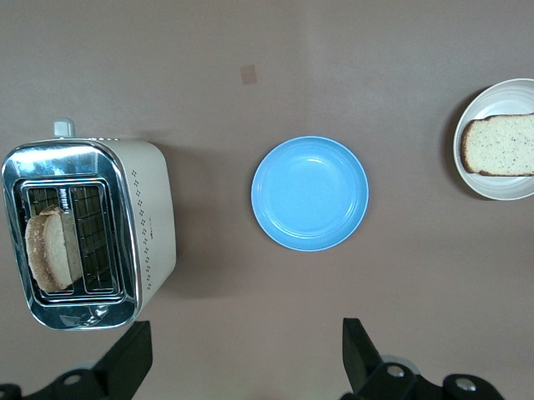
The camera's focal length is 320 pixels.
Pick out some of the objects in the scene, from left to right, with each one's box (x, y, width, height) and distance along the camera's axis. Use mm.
1. silver toaster: [2, 120, 174, 210]; 393 mm
2. bread slice: [25, 207, 58, 85]; 373 mm
3. blue plate: [251, 136, 118, 116]; 565 mm
4. white plate: [453, 78, 81, 122]; 534 mm
5. bread slice: [461, 114, 73, 63]; 538 mm

